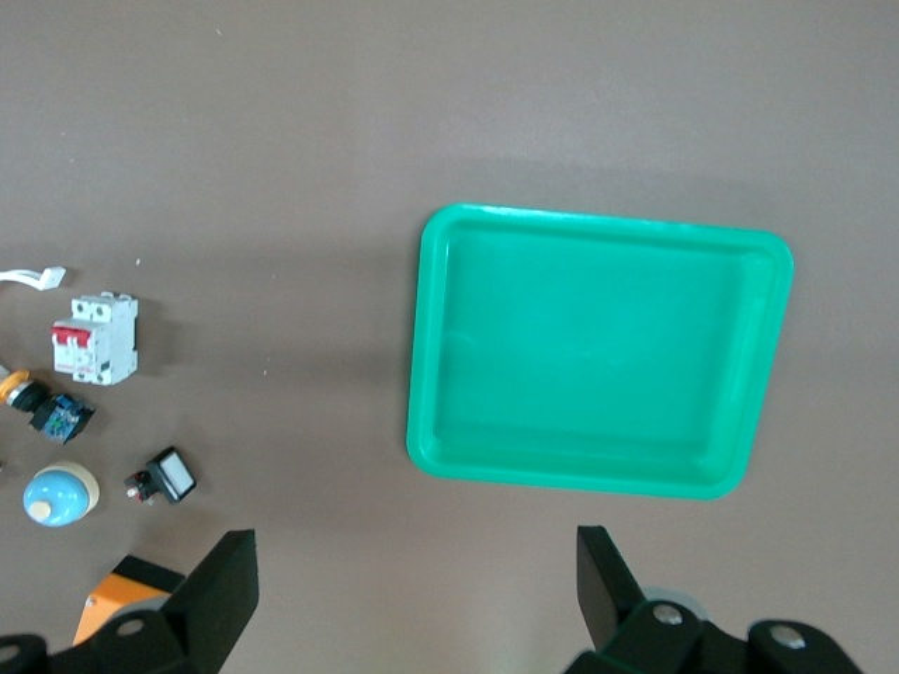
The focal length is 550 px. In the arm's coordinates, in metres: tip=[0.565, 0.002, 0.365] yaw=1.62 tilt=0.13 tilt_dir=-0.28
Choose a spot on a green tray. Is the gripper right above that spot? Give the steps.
Green tray: pixel (594, 350)
Spot straight below the gripper: (453, 311)
Error right in the picture: about 0.137 m
Error up in the picture: about -0.039 m
Picture right, in the arm's axes = (cos(yaw), sin(yaw)) = (cos(1.62), sin(1.62)) = (-0.049, 0.999)
Picture up, in the arm's axes = (-sin(yaw), cos(yaw)) = (-0.999, -0.049)
Move = error right * picture right + error up * picture up = 0.137 * (-0.049, 0.999) + (-0.039) * (-0.999, -0.049) = (0.032, 0.139) m
Goal = tip + move = (0.565, 0.002) + (0.032, 0.139) = (0.597, 0.141) m
Length of the move = sqrt(0.032^2 + 0.139^2) = 0.143 m
Lined up (within 0.02 m)? 0.143 >= 0.02, so no
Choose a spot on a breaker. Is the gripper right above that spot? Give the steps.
Breaker: pixel (94, 350)
Spot straight below the gripper: (453, 311)
Error right in the picture: about -0.311 m
Error up in the picture: about -0.020 m
Picture right, in the arm's axes = (cos(yaw), sin(yaw)) = (cos(1.62), sin(1.62)) = (-0.049, 0.999)
Picture up, in the arm's axes = (-sin(yaw), cos(yaw)) = (-0.999, -0.049)
Move = error right * picture right + error up * picture up = -0.311 * (-0.049, 0.999) + (-0.020) * (-0.999, -0.049) = (0.035, -0.310) m
Goal = tip + move = (0.565, 0.002) + (0.035, -0.310) = (0.600, -0.308) m
Length of the move = sqrt(0.035^2 + (-0.310)^2) = 0.312 m
Lined up (within 0.02 m)? 0.312 >= 0.02, so no
